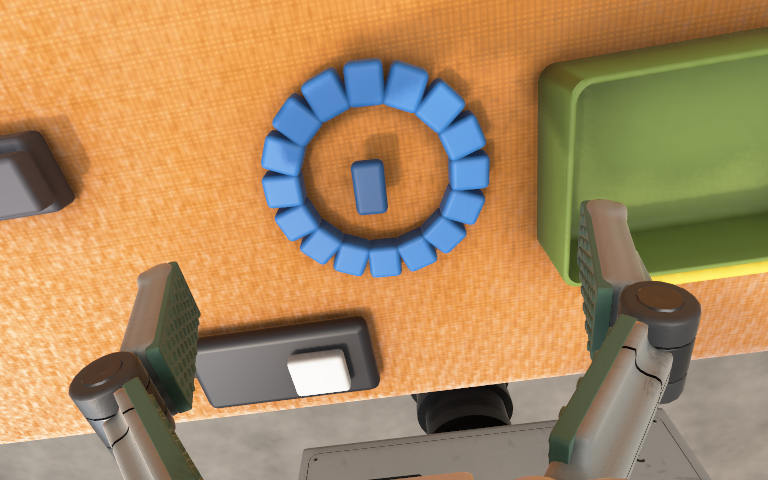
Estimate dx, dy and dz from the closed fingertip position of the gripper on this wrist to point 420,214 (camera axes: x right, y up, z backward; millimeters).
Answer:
(22, 21, -90)

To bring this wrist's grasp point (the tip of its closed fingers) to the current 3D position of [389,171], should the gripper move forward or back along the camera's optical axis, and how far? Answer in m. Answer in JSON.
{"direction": "forward", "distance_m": 0.078}

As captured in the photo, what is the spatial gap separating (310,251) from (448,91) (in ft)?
0.36

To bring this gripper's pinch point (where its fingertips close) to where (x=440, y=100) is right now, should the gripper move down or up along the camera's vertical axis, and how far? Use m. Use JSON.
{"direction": "up", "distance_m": 0.072}

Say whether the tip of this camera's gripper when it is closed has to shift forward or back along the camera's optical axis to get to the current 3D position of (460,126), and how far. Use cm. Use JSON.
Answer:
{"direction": "forward", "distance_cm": 5.2}

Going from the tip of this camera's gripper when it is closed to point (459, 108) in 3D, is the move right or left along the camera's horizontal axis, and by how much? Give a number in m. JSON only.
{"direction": "right", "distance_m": 0.037}

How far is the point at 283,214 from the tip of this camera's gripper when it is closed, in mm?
92

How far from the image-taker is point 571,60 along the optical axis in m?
0.20

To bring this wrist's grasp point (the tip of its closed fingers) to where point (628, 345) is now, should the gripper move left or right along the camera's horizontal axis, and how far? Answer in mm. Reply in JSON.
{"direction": "right", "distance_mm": 52}

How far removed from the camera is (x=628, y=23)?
0.20m

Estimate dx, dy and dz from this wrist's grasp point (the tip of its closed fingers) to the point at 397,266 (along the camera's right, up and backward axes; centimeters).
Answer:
(1.0, -0.8, -9.0)

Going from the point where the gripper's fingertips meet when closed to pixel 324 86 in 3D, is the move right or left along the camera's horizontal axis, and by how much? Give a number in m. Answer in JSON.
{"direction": "left", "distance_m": 0.025}

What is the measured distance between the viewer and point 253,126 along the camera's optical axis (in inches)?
8.79

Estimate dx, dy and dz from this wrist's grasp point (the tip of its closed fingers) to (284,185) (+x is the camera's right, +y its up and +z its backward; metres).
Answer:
(-0.048, 0.035, -0.066)

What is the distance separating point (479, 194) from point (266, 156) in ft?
0.36

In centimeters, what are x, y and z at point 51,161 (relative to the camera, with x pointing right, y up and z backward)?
(-16.9, 4.0, -22.5)

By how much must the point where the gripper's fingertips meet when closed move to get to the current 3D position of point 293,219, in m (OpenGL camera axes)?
(-0.046, 0.018, -0.075)

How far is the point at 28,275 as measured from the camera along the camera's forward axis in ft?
0.87

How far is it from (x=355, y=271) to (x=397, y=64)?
111 millimetres

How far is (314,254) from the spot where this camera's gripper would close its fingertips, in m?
0.09
